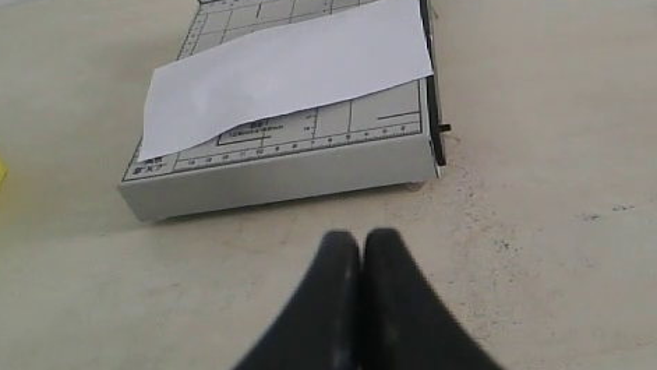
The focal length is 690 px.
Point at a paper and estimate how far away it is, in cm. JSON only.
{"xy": [361, 50], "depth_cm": 43.2}
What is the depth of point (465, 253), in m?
0.336
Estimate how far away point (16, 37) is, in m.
0.684
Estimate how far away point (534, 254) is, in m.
0.325
